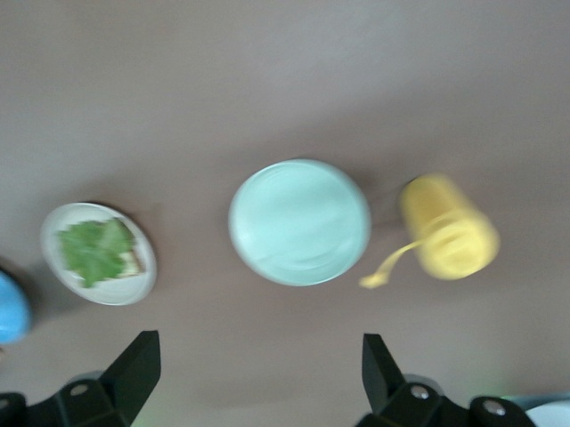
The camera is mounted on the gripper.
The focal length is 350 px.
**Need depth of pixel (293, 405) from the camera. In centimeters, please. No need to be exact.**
69 centimeters

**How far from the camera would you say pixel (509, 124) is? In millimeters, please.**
431 millimeters

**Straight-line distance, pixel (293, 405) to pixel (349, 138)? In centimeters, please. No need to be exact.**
54 centimeters

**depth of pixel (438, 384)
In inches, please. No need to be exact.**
24 inches

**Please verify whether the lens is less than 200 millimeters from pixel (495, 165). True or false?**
False

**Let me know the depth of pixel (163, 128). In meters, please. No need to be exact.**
0.51 meters

